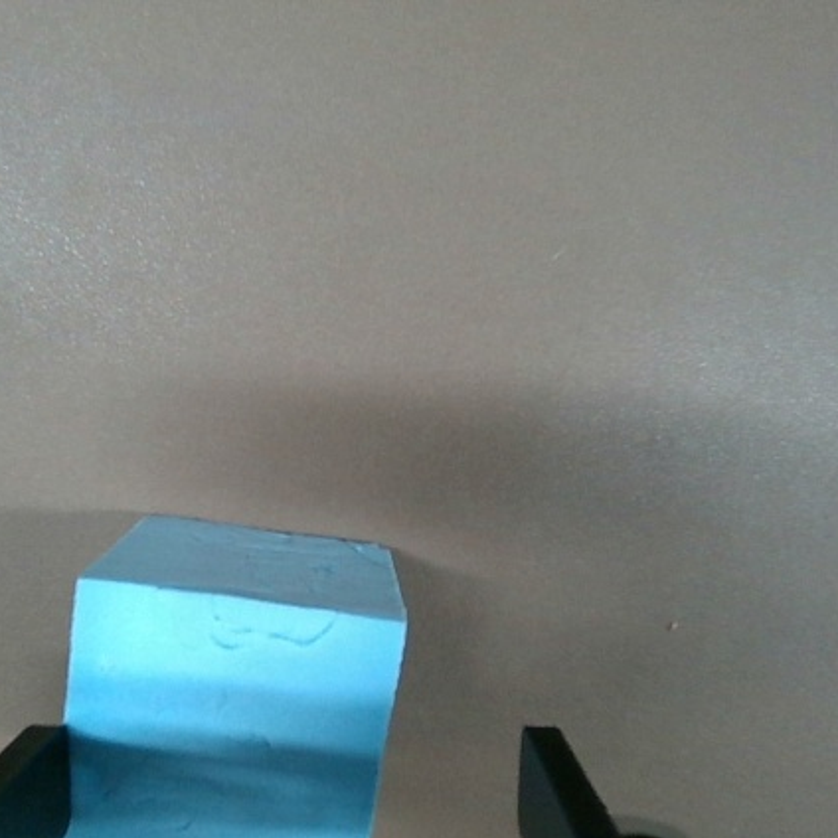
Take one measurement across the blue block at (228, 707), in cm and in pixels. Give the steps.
Actual size ≈ 6.0 cm
Endpoints: (67, 687), (386, 728)
Size in pixels = √((386 − 67)² + (728 − 687)²) = 322 px
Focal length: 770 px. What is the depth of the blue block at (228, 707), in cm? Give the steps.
Depth = focal length × actual size ÷ size in pixels = 770 × 6.0 ÷ 322 = 14.3 cm
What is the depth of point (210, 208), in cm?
18.3
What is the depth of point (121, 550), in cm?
15.9
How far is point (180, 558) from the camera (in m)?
0.159
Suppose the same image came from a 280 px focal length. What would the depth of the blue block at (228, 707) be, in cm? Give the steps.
Depth = focal length × actual size ÷ size in pixels = 280 × 6.0 ÷ 322 = 5.2 cm
